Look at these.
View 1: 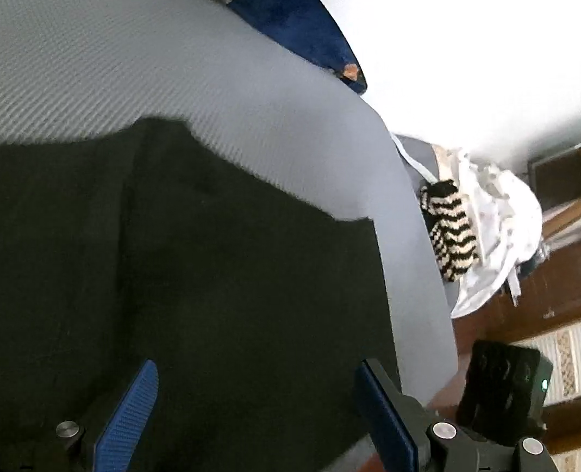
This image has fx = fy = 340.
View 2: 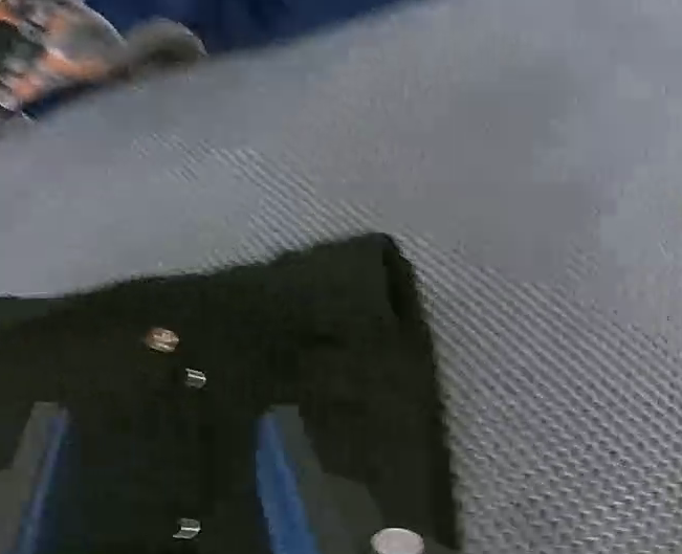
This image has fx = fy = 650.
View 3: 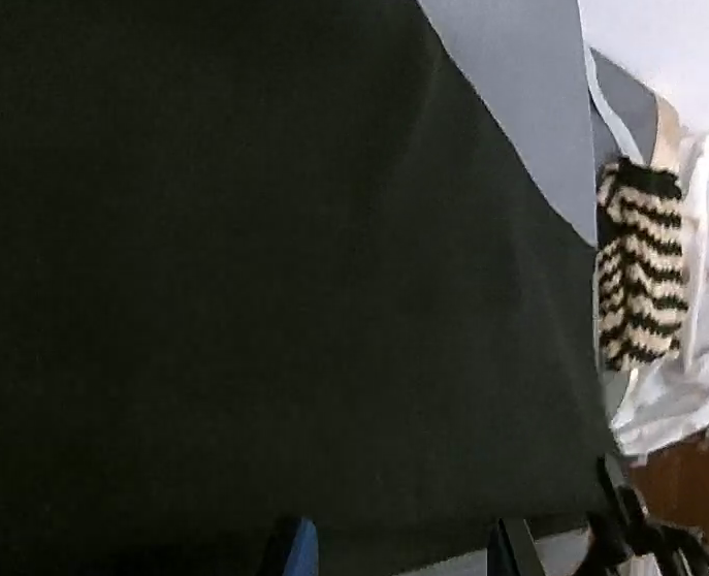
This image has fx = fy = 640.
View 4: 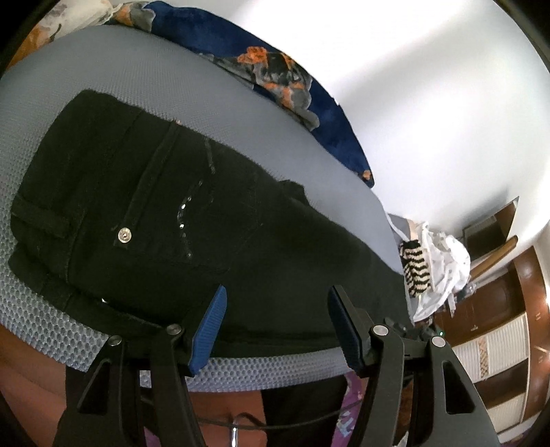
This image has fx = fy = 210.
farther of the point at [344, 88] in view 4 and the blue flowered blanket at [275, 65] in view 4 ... the point at [344, 88] in view 4
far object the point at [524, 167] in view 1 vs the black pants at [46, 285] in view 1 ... the point at [524, 167] in view 1
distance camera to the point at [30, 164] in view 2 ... 20.3 inches
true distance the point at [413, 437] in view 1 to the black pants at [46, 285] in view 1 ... 5.9 inches
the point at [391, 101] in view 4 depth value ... 20.6 inches
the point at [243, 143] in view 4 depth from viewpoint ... 12.4 inches
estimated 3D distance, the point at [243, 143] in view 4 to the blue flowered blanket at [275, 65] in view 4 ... 11.3 inches
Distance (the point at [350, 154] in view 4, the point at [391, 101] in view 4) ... 9.9 inches
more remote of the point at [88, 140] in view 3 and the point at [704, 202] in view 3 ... the point at [704, 202] in view 3
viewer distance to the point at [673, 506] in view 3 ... 134.9 inches
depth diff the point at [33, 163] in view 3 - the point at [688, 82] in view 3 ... -28.6 inches
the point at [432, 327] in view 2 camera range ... 11.9 inches
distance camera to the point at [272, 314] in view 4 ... 7.8 inches
